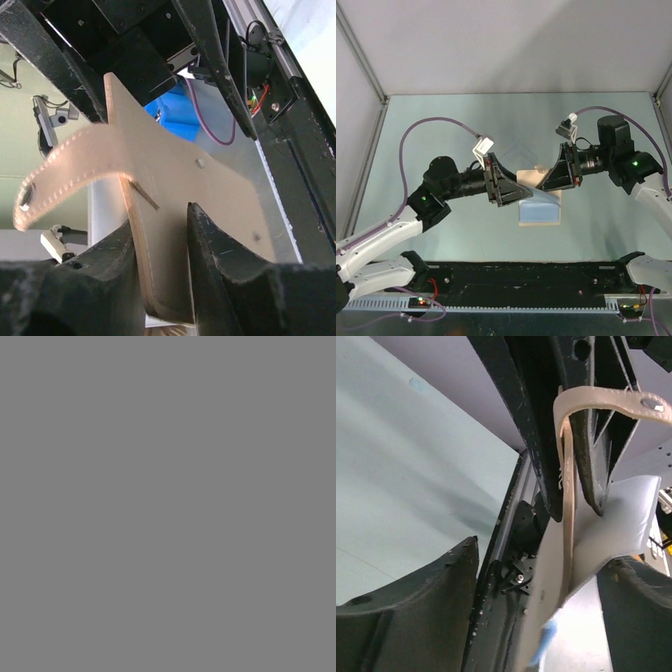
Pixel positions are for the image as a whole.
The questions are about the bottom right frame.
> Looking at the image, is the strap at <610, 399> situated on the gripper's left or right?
right
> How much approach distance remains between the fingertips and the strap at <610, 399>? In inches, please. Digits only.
1.5
